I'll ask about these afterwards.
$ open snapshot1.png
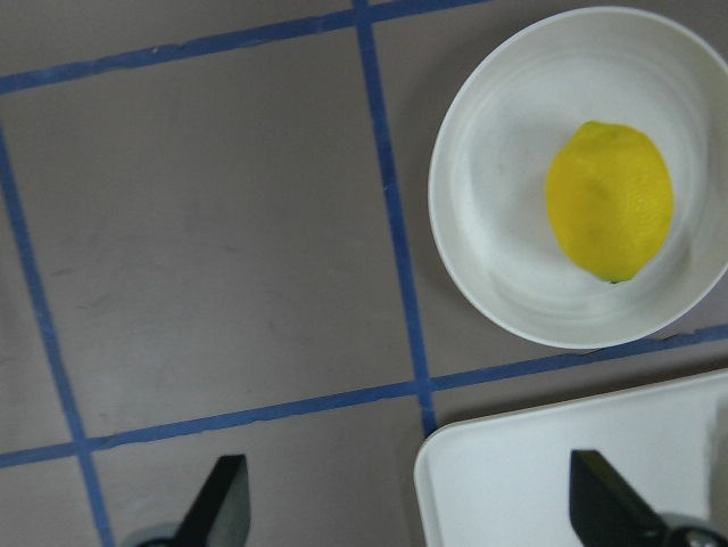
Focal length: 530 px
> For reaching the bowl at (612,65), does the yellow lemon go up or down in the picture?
Up
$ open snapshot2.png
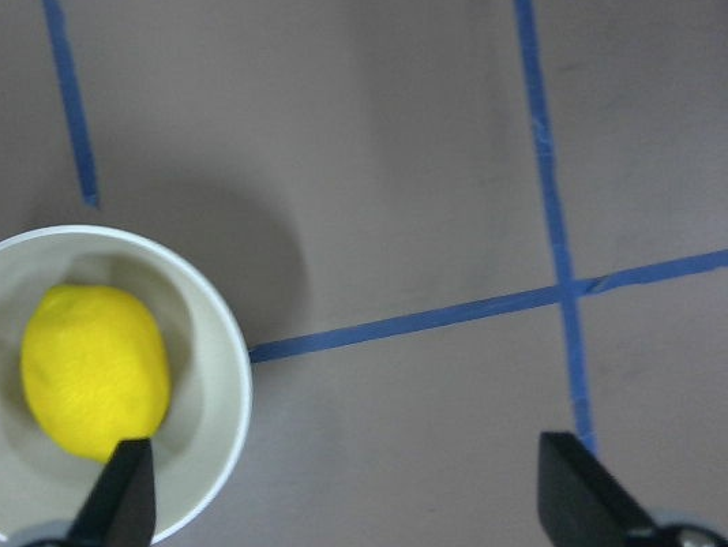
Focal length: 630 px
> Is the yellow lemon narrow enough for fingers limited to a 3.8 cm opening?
No
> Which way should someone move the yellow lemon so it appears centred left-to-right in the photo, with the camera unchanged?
Right
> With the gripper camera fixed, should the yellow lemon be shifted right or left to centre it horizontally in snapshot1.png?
Left
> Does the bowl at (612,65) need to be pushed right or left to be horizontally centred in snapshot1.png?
Left
